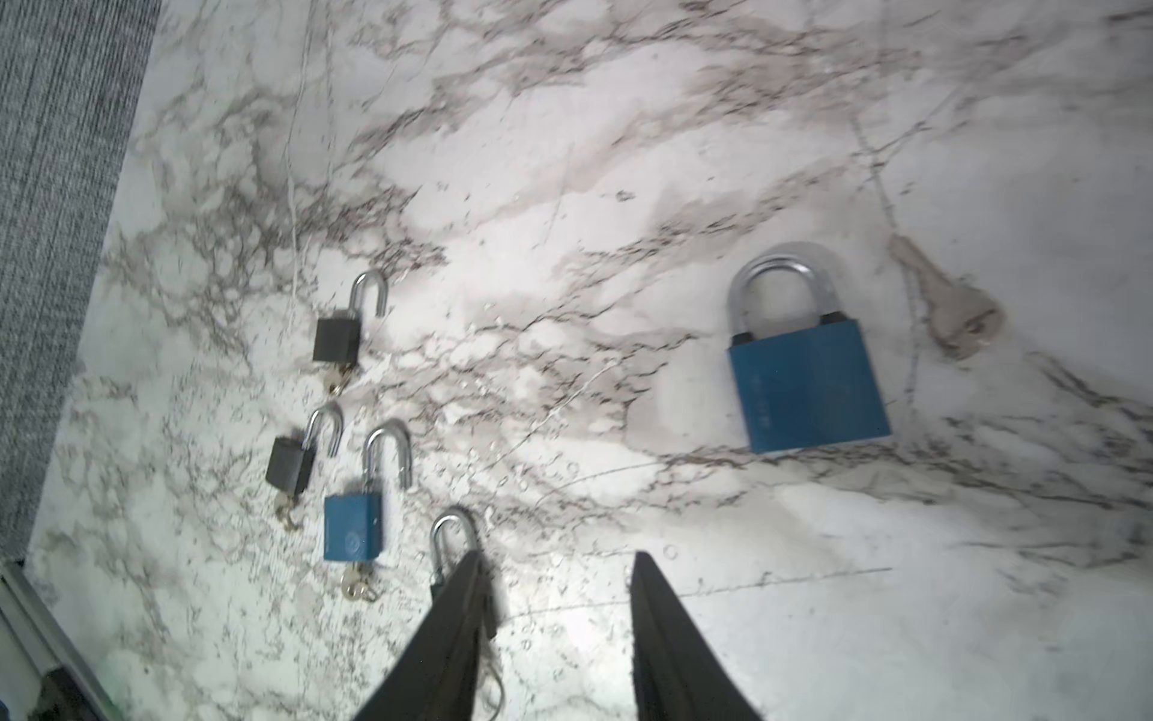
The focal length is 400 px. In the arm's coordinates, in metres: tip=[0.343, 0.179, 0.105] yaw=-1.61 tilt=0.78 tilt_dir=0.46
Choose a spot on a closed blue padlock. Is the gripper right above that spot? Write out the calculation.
Closed blue padlock: at (805, 386)
Going straight down, the gripper lands at: (646, 508)
Gap right in the image ≈ 0.063 m
Gap up in the image ≈ 0.045 m
Image right, in the arm's axes = (cos(yaw), sin(yaw)) = (cos(-1.61), sin(-1.61)) = (-0.039, -0.999)
Image up, in the arm's axes = (-sin(yaw), cos(yaw)) = (0.999, -0.039)
Move = gap right · image right + gap up · image up = 0.063 · (-0.039, -0.999) + 0.045 · (0.999, -0.039) = (0.042, -0.065) m
New position = tip + move = (0.343, 0.179) + (0.042, -0.065) = (0.385, 0.114) m
Distance to move = √(0.042² + (-0.065)²) = 0.077 m
Lined up (within 0.02 m)? 0.077 ≥ 0.02, so no
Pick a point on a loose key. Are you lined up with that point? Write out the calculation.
Loose key: at (947, 305)
Going straight down, the gripper lands at: (646, 508)
Gap right in the image ≈ 0.111 m
Gap up in the image ≈ 0.070 m
Image right, in the arm's axes = (cos(yaw), sin(yaw)) = (cos(-1.61), sin(-1.61)) = (-0.039, -0.999)
Image up, in the arm's axes = (-sin(yaw), cos(yaw)) = (0.999, -0.039)
Move = gap right · image right + gap up · image up = 0.111 · (-0.039, -0.999) + 0.070 · (0.999, -0.039) = (0.066, -0.114) m
New position = tip + move = (0.343, 0.179) + (0.066, -0.114) = (0.409, 0.065) m
Distance to move = √(0.066² + (-0.114)²) = 0.132 m
Lined up (within 0.02 m)? 0.132 ≥ 0.02, so no
